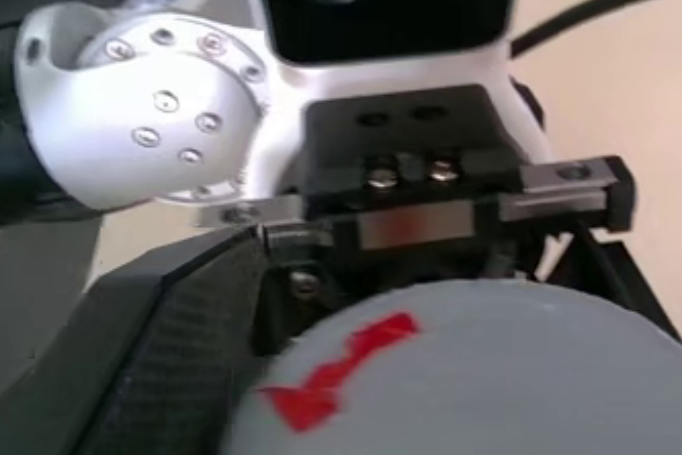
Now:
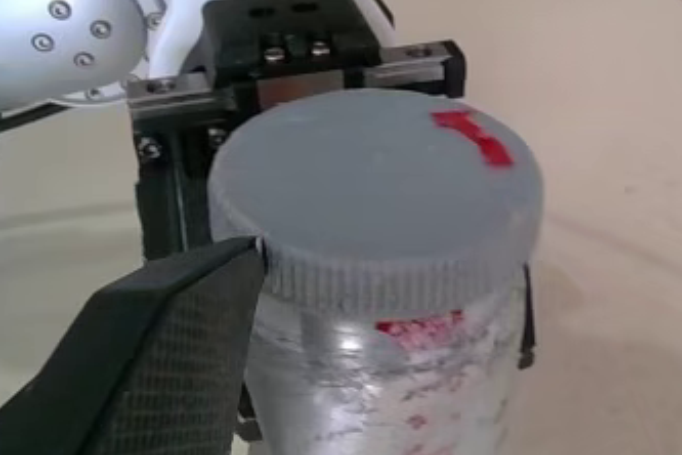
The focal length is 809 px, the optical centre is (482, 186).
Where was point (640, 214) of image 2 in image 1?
out of view
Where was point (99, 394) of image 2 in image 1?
on the gripper
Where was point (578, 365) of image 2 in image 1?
out of view
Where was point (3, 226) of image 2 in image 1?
hidden
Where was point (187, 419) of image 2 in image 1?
on the gripper
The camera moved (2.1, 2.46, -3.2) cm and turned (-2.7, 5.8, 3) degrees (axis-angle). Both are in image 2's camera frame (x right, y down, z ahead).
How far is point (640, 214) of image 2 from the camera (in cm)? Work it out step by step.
Match in image 1: out of view, so can't triangulate
Estimated depth ≈ 35.8 cm
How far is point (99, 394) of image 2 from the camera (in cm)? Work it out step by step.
Match in image 1: it moves with the camera, so can't triangulate
Estimated depth ≈ 6.3 cm
